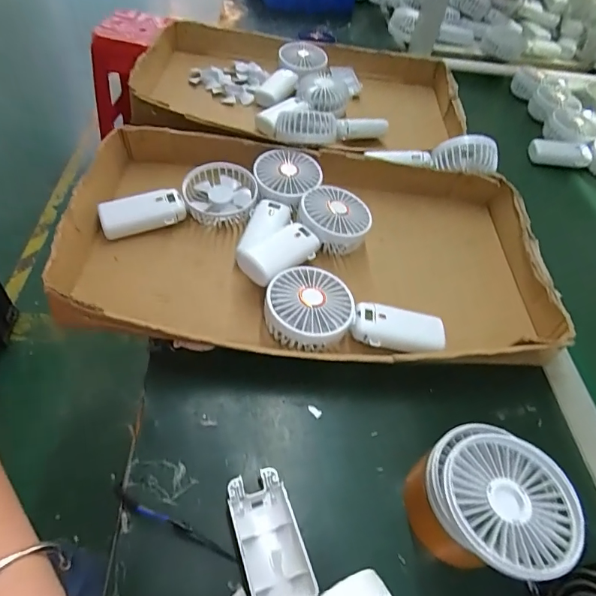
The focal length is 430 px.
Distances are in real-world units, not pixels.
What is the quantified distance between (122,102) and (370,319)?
152.3cm

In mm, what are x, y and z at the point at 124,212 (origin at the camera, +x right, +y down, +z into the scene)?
(-198, -98, 488)

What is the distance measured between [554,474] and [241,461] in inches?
9.30

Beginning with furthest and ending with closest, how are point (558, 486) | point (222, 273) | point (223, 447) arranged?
point (222, 273) → point (223, 447) → point (558, 486)

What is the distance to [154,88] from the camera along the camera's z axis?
2.375ft

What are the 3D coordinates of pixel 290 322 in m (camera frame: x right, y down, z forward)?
(-0.007, 0.023, 0.402)

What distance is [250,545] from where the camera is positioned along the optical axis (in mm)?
316

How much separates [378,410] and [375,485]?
0.07m

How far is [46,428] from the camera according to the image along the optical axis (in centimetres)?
101.7

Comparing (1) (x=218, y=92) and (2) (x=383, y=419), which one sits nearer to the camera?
(2) (x=383, y=419)

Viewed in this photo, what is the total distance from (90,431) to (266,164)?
800mm

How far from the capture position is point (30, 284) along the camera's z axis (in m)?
1.36

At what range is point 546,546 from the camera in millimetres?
267

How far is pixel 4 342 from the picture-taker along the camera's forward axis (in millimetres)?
1165

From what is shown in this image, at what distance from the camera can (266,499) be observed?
34.1 cm

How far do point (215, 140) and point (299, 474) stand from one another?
0.42 metres

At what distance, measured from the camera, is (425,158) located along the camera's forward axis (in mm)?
596

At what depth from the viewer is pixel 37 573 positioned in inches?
9.59

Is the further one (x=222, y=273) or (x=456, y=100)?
(x=456, y=100)

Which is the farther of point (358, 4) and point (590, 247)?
point (358, 4)

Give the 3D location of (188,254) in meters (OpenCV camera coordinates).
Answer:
(-0.128, -0.052, 0.502)

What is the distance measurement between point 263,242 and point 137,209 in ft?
0.52

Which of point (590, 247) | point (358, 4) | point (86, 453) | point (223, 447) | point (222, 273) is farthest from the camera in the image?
point (358, 4)
